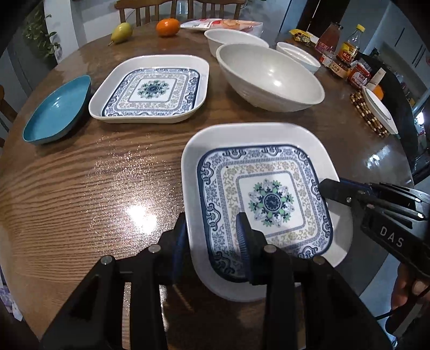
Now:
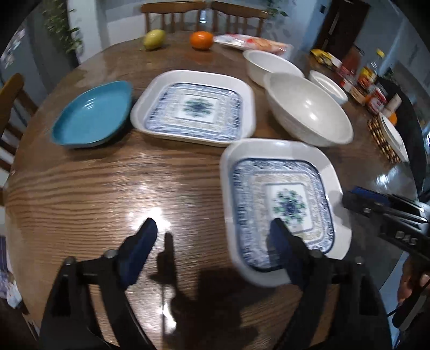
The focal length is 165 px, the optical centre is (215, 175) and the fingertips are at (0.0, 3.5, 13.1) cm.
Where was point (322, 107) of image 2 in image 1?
[287, 73]
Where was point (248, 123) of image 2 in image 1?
[201, 96]
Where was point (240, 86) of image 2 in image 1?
[198, 63]
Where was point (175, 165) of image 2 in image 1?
[126, 146]
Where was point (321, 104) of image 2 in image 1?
[286, 70]
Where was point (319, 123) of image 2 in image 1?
[284, 88]
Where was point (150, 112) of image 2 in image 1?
[108, 100]
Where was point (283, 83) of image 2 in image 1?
[240, 52]
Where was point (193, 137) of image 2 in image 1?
[144, 118]
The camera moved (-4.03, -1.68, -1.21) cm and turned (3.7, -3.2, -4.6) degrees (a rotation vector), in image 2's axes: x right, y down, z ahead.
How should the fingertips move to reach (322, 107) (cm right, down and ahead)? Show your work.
In image 1: (287, 73)
Lens distortion: too large to triangulate
Depth: about 21.2 cm
Right of the camera: about 17.4 cm
Down from the camera: about -11.2 cm
Offset = (right, down, depth) - fingertips = (17.4, -11.2, 21.2) - (0.0, 3.5, 13.1) = (17.4, -14.7, 8.1) cm
Would closing now pinch that exact spot? no
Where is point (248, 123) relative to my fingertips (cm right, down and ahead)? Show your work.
In image 1: (201, 96)
Lens distortion: too large to triangulate
Depth: about 20.3 cm
Right of the camera: about 4.2 cm
Down from the camera: about -6.7 cm
Offset = (right, down, depth) - fingertips = (4.2, -6.7, 20.3) - (0.0, 3.5, 13.1) = (4.2, -10.2, 7.2) cm
Would closing now pinch that exact spot? no
